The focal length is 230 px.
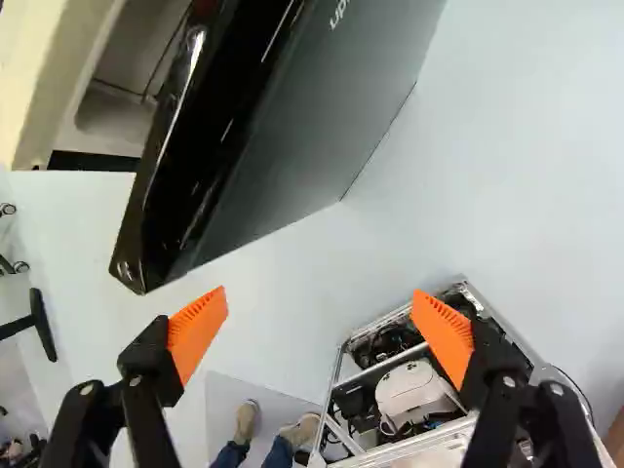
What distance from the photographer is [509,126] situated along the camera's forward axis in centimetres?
72.0

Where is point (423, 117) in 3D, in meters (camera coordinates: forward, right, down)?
(0.771, 0.342, -0.419)

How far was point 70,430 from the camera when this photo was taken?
81mm

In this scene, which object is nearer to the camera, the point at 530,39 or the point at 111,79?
the point at 111,79

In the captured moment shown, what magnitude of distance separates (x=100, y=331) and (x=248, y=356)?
3.413 ft

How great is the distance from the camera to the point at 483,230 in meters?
0.81

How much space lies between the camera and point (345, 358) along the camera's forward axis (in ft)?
3.27

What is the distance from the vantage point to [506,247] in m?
0.80

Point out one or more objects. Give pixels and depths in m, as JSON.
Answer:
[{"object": "white box", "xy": [409, 393], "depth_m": 0.527}]

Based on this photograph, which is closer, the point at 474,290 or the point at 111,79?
the point at 111,79

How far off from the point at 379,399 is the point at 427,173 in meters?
0.71

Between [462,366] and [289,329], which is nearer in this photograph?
[462,366]

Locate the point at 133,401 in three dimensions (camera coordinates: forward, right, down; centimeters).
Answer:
(9.4, -7.7, 6.5)

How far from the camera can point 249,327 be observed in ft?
3.76

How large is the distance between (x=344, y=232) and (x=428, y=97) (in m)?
0.53

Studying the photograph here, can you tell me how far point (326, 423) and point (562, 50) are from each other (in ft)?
4.11

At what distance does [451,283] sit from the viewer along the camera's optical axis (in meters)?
0.82

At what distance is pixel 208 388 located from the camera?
1.32 metres
